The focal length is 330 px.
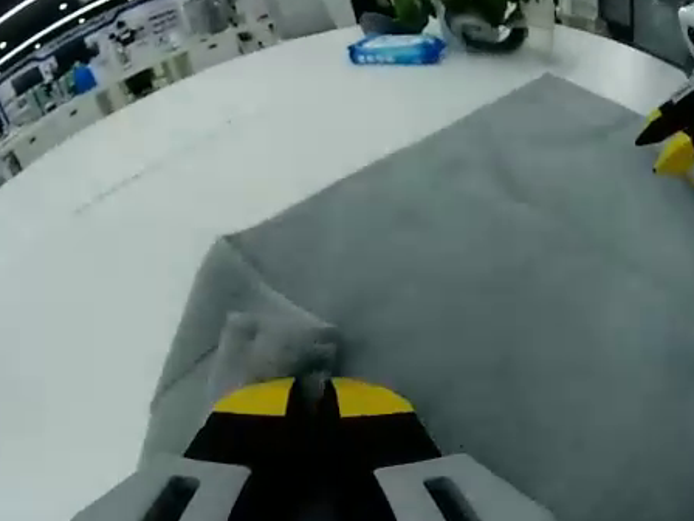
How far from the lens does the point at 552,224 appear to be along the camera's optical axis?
7.54 inches

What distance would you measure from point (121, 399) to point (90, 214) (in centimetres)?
25.6

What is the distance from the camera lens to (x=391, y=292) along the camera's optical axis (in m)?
0.174

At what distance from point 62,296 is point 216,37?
2693 mm

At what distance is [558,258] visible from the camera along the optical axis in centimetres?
17.2

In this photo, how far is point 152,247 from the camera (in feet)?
0.740

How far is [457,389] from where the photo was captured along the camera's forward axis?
13.2cm

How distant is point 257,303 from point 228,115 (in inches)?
14.15

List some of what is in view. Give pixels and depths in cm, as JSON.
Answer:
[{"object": "grey towel", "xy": [494, 270], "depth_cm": 17.3}, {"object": "white table", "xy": [107, 270], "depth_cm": 21.2}]

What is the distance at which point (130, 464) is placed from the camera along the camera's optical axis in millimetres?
111

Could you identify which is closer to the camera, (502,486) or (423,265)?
(502,486)

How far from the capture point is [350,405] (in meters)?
0.091

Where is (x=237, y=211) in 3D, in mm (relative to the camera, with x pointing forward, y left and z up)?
(242, 84, 38)

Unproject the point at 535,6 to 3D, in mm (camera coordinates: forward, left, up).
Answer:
(430, -404, 490)

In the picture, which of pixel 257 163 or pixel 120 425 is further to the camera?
pixel 257 163

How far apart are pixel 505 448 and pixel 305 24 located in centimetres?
198.4

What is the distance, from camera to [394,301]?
169 millimetres

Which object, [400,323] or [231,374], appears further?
[400,323]
